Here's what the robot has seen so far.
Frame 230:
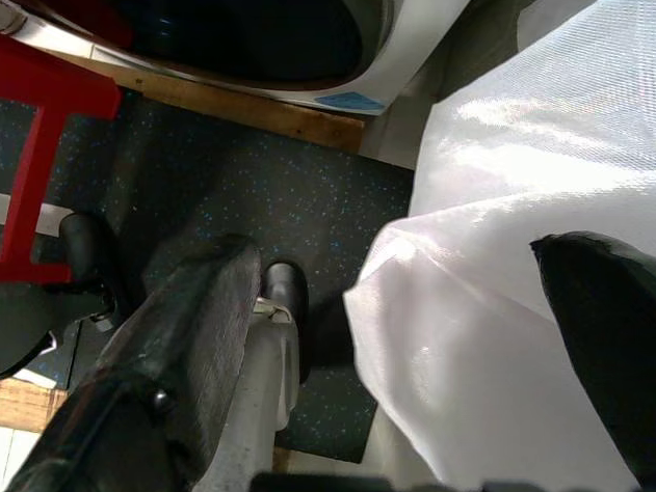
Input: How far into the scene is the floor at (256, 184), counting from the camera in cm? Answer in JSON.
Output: {"value_cm": 62.8}
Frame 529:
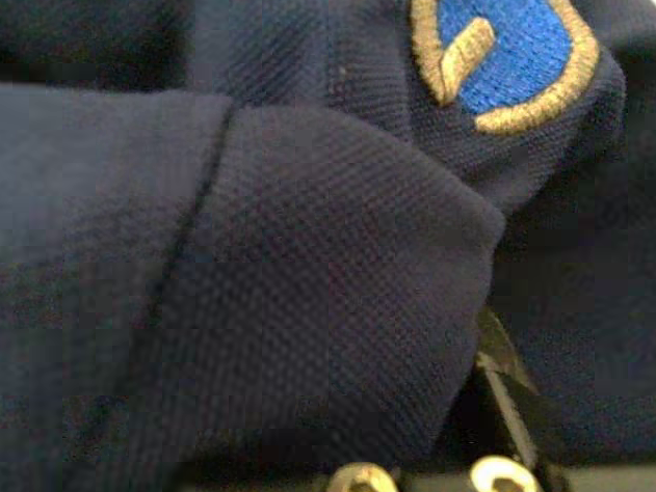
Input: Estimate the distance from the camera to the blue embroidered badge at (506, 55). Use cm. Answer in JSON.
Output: {"value_cm": 7.0}
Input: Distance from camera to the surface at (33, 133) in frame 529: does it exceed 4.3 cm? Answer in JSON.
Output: {"value": true}
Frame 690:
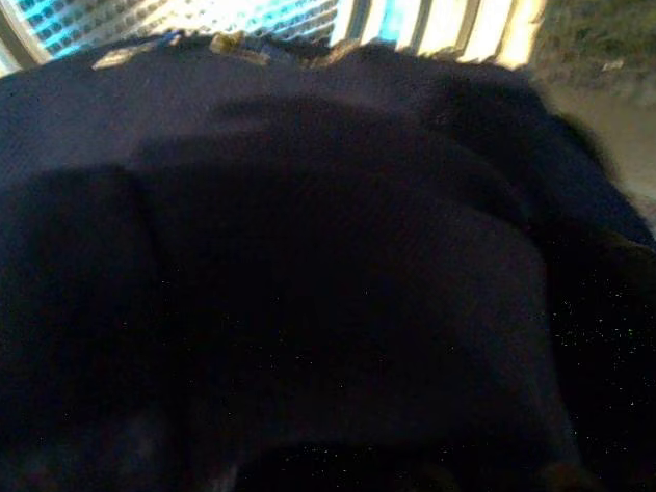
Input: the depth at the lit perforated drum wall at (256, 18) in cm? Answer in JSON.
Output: {"value_cm": 42.0}
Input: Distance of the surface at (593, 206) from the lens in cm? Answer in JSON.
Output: {"value_cm": 9.3}
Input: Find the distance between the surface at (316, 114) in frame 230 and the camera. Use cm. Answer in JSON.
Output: {"value_cm": 68.3}
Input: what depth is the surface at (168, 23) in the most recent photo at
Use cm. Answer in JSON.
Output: {"value_cm": 41.0}
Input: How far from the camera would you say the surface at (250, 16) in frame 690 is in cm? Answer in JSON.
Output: {"value_cm": 41.9}
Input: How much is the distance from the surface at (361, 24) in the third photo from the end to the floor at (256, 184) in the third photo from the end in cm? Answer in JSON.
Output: {"value_cm": 37.3}
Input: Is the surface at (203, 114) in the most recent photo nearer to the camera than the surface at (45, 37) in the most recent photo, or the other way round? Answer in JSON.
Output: {"value": "surface at (203, 114) in the most recent photo"}
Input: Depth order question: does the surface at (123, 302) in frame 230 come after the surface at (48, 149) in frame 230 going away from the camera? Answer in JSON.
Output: {"value": true}
